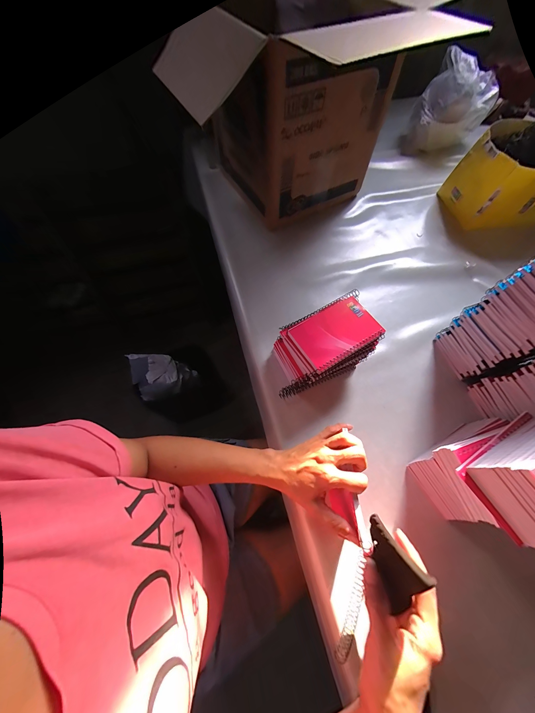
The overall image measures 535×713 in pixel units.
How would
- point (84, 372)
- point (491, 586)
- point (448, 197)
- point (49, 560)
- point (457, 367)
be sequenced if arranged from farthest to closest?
point (84, 372) > point (448, 197) > point (457, 367) > point (491, 586) > point (49, 560)

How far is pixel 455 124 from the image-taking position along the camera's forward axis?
649 millimetres

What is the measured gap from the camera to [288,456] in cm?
32.3

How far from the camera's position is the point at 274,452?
33.9cm

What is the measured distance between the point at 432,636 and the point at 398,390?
29.7 centimetres

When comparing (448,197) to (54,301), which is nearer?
(448,197)

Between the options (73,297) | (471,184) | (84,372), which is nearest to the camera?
(471,184)

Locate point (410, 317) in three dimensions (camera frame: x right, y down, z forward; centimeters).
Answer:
(29.1, -8.0, 48.6)

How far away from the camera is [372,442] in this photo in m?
0.388

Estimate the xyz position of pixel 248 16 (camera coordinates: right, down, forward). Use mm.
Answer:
(-36, -652, 459)

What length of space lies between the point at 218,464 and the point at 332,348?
22.9cm

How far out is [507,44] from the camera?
788 millimetres

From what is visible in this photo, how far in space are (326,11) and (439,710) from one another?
1113 millimetres

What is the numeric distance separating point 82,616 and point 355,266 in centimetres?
63.4

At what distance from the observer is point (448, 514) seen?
32.5cm

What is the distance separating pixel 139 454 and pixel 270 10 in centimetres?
86.3

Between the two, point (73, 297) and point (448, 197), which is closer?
point (448, 197)

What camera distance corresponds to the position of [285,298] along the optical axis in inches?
24.10

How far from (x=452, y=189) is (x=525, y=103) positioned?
0.642 meters

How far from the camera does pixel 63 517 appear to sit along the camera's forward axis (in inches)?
7.15

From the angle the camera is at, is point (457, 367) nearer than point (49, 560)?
No

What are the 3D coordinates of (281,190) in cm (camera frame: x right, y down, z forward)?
(2.9, -35.5, 51.2)

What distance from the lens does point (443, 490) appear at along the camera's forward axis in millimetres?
318
